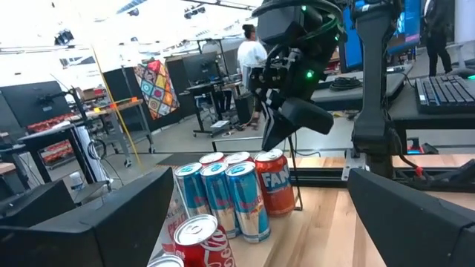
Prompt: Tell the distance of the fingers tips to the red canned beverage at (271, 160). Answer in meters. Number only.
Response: 0.332

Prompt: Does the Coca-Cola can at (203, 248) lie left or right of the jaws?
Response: left

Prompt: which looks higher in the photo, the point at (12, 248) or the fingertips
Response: The fingertips

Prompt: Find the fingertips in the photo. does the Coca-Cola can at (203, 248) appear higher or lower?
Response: Lower

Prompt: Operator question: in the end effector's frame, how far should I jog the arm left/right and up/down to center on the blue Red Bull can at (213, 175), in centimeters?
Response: 5.5 to the left and 14.6 down

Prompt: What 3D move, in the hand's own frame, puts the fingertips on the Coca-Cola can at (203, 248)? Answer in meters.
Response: 0.050 to the left, 0.154 down and 0.110 forward

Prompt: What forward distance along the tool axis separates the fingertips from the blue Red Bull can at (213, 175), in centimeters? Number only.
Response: 26.2

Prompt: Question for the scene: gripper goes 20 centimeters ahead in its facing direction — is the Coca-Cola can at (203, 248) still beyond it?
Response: Nope

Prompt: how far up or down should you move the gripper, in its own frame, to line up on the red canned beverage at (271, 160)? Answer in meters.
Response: 0.136 down

